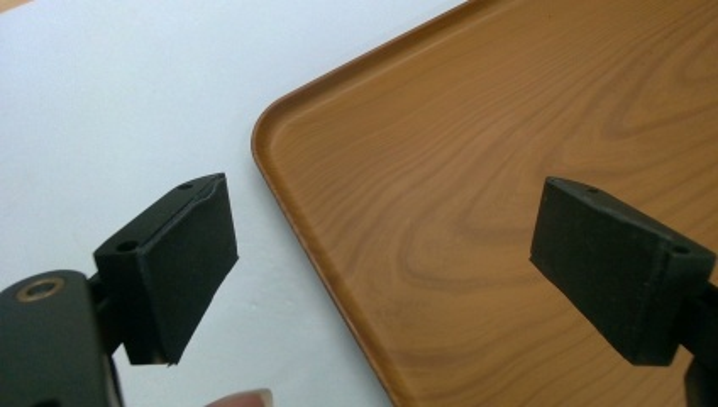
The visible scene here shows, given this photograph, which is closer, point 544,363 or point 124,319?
point 124,319

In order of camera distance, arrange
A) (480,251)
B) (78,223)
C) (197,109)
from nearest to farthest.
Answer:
(480,251), (78,223), (197,109)

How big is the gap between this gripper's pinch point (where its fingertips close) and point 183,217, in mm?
58

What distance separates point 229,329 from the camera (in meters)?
0.18

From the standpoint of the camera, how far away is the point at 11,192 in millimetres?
228

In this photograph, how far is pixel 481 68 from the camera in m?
0.23

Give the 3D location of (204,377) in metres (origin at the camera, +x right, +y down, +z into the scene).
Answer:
(-0.075, 0.083, 0.176)

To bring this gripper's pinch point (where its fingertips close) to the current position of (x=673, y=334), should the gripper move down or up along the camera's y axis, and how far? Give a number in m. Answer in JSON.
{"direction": "down", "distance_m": 0.023}

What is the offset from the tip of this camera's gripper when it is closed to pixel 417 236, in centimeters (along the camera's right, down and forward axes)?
(2.1, 1.5, 8.1)

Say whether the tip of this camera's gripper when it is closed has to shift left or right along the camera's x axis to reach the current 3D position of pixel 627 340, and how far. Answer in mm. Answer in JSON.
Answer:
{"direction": "right", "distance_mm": 44}

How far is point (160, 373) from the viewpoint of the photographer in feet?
0.58

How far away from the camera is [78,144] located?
239 mm

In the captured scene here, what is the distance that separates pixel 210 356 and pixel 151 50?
0.737ft

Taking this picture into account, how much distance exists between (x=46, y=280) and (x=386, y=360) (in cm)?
13.8

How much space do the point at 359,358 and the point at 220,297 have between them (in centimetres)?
7.8

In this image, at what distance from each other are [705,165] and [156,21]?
37.4cm

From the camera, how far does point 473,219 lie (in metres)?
0.19

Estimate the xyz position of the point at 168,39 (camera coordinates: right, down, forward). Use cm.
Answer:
(-14.3, -12.3, 27.3)

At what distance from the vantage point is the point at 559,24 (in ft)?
0.81

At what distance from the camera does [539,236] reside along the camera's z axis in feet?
0.33

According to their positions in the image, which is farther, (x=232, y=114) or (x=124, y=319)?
(x=232, y=114)

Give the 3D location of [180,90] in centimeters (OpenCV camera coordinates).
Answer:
(-12.3, -7.8, 25.1)

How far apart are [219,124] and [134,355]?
189 millimetres

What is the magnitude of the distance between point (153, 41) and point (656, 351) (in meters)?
0.33

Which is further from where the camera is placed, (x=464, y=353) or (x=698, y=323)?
(x=464, y=353)

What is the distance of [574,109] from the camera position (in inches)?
8.53

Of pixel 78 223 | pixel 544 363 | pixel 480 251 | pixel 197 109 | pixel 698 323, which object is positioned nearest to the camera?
pixel 698 323
